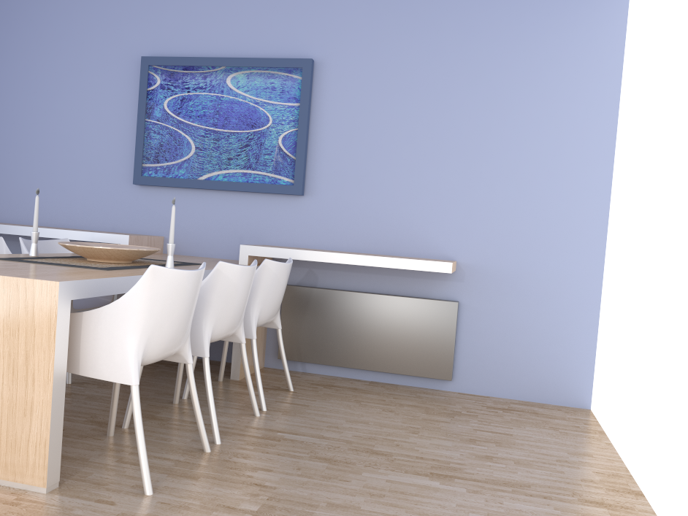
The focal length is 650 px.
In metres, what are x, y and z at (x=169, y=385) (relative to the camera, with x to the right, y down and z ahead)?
(-1.01, 0.74, 3.73)

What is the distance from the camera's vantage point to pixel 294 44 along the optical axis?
4.37 meters

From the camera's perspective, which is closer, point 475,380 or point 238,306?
point 238,306

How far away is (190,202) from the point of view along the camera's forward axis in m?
4.56

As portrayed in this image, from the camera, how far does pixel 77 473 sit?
2356 mm

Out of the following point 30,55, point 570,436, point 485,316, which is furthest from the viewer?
point 30,55

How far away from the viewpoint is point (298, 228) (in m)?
4.39

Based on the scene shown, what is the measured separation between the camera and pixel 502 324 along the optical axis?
4.10m

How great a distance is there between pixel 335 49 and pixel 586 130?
1.69 m

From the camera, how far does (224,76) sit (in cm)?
441

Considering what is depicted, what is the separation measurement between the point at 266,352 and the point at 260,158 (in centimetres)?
132

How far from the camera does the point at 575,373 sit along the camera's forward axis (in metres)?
4.01

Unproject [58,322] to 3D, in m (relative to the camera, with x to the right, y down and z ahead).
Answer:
(-0.95, 0.22, 2.15)

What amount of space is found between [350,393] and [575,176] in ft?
6.26

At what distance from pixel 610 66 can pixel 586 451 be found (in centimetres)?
229

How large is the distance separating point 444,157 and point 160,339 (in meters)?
2.43

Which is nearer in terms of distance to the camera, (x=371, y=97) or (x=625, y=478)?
(x=625, y=478)

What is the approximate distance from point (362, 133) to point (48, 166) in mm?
2389

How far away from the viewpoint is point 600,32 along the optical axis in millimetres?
3952

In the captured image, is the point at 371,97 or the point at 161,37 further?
the point at 161,37

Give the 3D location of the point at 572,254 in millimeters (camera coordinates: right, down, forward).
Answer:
(1403, -22, 4007)

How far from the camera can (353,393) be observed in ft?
12.8

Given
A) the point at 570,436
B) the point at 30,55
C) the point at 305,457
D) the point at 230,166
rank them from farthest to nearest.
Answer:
the point at 30,55 > the point at 230,166 > the point at 570,436 > the point at 305,457
